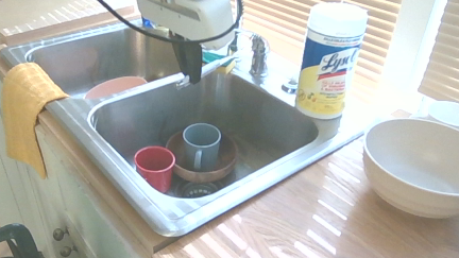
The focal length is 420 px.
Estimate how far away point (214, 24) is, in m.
0.55
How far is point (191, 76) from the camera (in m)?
0.69
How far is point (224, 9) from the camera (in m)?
0.55
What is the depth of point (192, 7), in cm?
56.8
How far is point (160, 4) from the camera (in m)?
0.63
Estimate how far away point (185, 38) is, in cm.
63.9
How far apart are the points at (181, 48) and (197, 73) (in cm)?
5.1
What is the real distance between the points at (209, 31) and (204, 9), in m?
0.03
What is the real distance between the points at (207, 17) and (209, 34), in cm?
2.7
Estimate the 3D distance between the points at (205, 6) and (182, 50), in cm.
13.9
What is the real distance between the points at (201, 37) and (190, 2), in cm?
5.7
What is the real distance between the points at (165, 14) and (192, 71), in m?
0.10
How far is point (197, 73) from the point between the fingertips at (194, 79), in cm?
2.0
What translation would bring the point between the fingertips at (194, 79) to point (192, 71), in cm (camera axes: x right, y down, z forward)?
-0.4, -0.8, -3.0
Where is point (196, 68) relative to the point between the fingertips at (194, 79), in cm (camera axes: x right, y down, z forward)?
0.1, -1.3, -2.9
